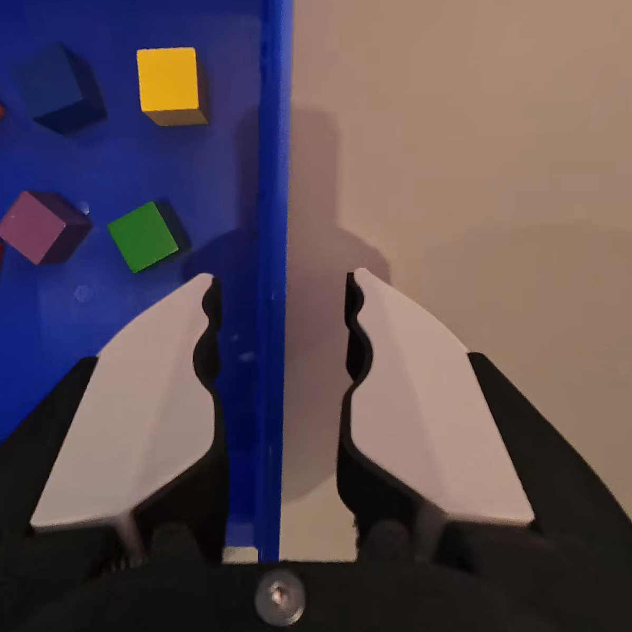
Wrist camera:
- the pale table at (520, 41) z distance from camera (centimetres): 20.7
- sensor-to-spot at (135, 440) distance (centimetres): 7.3
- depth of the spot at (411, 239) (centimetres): 22.2
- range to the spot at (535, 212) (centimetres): 22.3
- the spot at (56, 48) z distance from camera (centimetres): 17.0
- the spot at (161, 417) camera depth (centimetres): 7.8
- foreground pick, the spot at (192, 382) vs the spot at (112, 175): spot at (192, 382)
